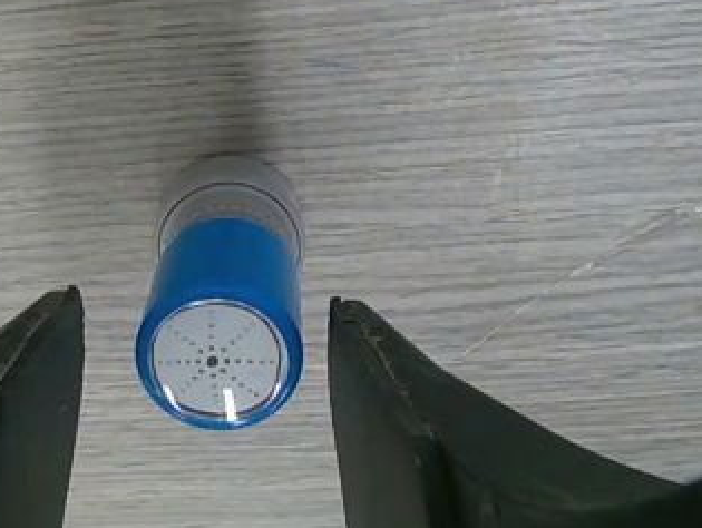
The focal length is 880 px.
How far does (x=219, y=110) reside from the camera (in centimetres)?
18.6

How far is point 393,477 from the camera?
0.10 m

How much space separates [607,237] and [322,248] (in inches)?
2.53

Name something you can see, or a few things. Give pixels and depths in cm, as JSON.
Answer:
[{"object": "small blue-capped cylinder", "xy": [217, 341], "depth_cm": 13.8}]

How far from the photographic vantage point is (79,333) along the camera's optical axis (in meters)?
0.14

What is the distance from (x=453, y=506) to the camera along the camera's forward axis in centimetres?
7.8

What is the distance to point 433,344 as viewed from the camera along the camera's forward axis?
21.4cm

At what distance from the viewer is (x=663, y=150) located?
200 mm

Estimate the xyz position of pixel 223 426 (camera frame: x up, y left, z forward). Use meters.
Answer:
(-0.027, 0.021, 0.144)

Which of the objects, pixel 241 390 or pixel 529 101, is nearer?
pixel 241 390

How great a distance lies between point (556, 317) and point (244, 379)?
98 millimetres

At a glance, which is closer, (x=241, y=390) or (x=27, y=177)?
(x=241, y=390)

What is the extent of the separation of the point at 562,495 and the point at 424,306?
138mm

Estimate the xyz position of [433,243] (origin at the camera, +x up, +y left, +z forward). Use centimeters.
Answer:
(0.5, -1.8, 20.4)

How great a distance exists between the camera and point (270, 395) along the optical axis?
0.14 m

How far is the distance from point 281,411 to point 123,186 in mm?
69

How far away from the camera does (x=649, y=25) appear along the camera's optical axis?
0.619 feet
